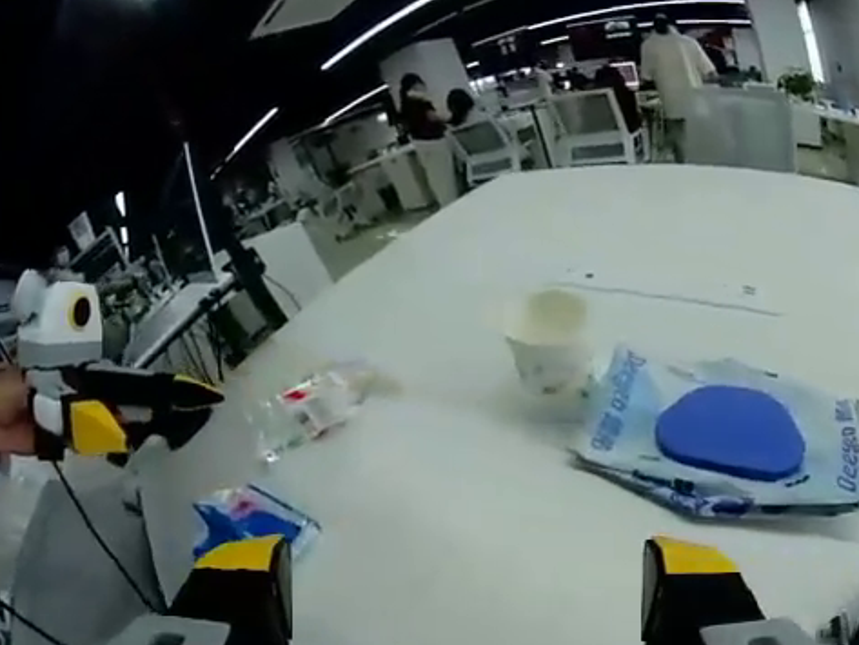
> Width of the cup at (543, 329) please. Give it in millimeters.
52
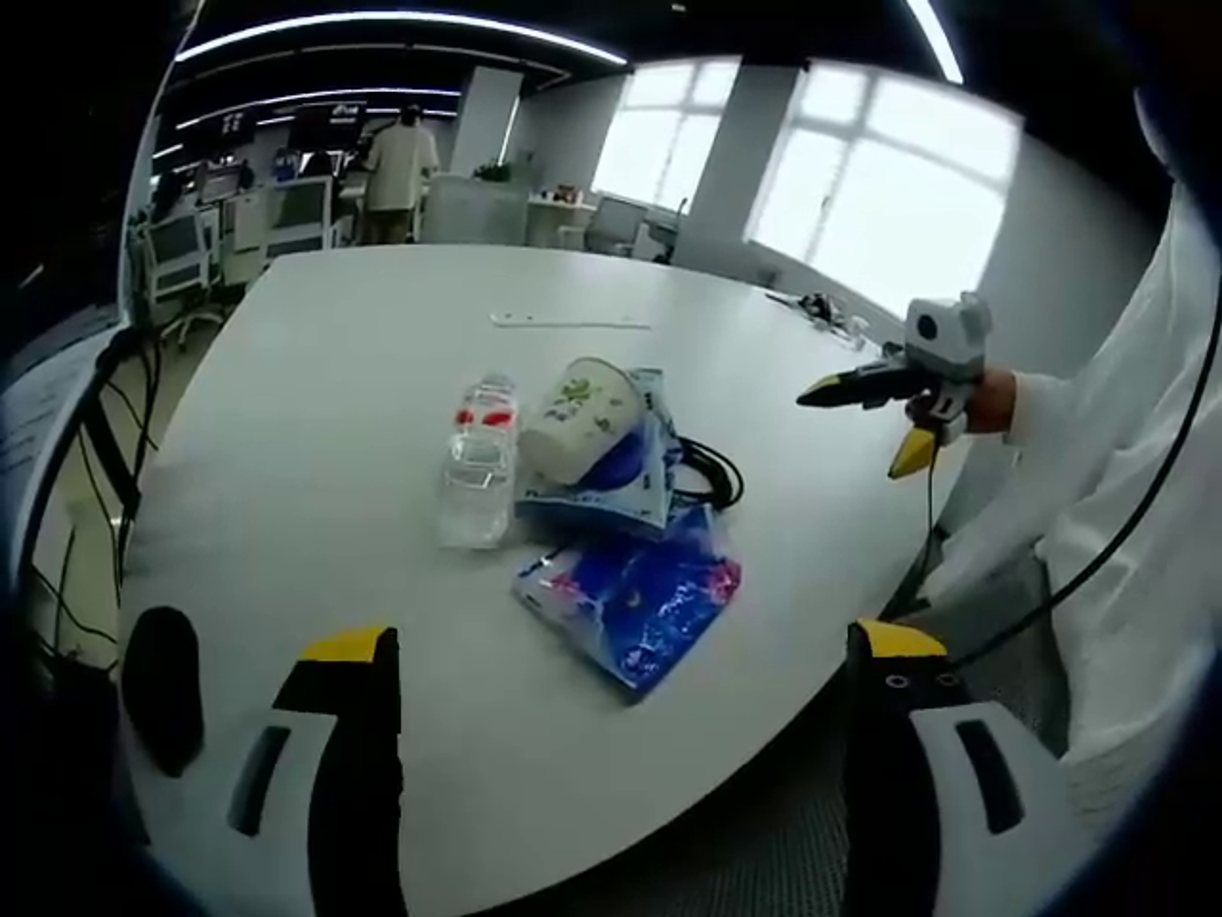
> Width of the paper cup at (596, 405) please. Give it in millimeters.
56
